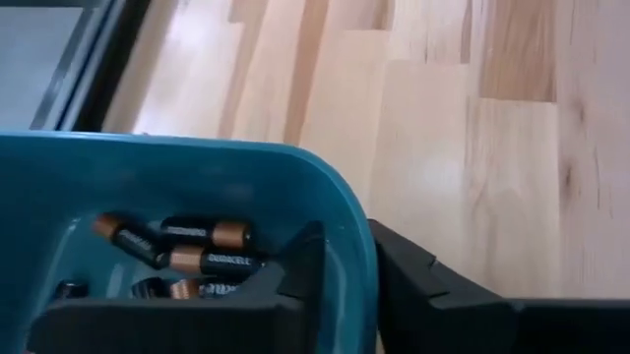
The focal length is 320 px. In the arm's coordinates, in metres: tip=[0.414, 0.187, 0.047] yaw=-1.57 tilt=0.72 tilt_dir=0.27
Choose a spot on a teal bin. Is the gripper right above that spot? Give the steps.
Teal bin: at (77, 175)
Where the gripper would land: (346, 235)
Error right in the image ≈ -0.119 m
Error up in the image ≈ 0.030 m
Image right, in the arm's axes = (cos(yaw), sin(yaw)) = (cos(-1.57), sin(-1.57)) = (0.001, -1.000)
Image up, in the arm's axes = (-sin(yaw), cos(yaw)) = (1.000, 0.001)
Move = error right × image right + error up × image up = -0.119 × (0.001, -1.000) + 0.030 × (1.000, 0.001) = (0.030, 0.119) m
New position = tip + move = (0.414, 0.187) + (0.030, 0.119) = (0.444, 0.306) m
Length of the move = √(0.030² + 0.119²) = 0.123 m
Lined up (within 0.02 m)? 0.123 ≥ 0.02, so no
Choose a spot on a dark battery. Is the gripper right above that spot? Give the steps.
Dark battery: at (150, 288)
Where the gripper would land: (346, 235)
Error right in the image ≈ -0.106 m
Error up in the image ≈ -0.017 m
Image right, in the arm's axes = (cos(yaw), sin(yaw)) = (cos(-1.57), sin(-1.57)) = (0.001, -1.000)
Image up, in the arm's axes = (-sin(yaw), cos(yaw)) = (1.000, 0.001)
Move = error right × image right + error up × image up = -0.106 × (0.001, -1.000) + (-0.017) × (1.000, 0.001) = (-0.017, 0.106) m
New position = tip + move = (0.414, 0.187) + (-0.017, 0.106) = (0.397, 0.293) m
Length of the move = √((-0.017)² + 0.106²) = 0.107 m
Lined up (within 0.02 m)? 0.107 ≥ 0.02, so no
